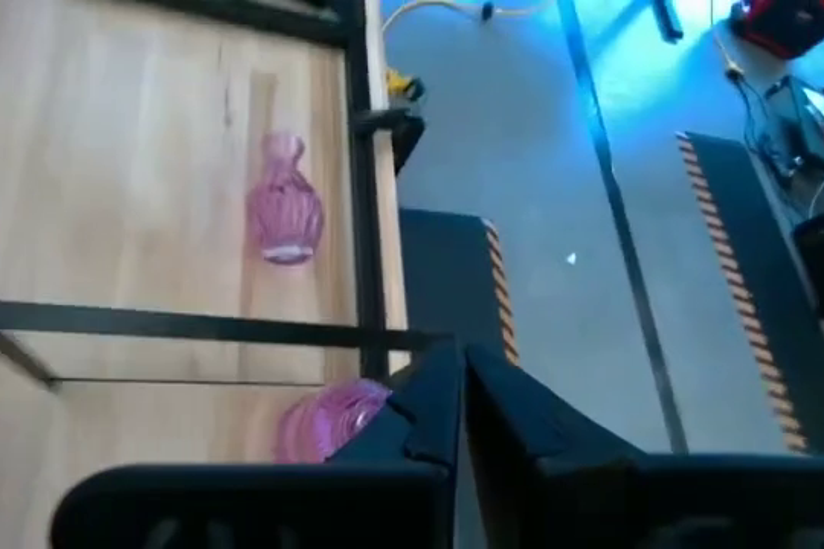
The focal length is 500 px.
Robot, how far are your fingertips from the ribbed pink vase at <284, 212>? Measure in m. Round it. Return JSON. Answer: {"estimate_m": 0.30}
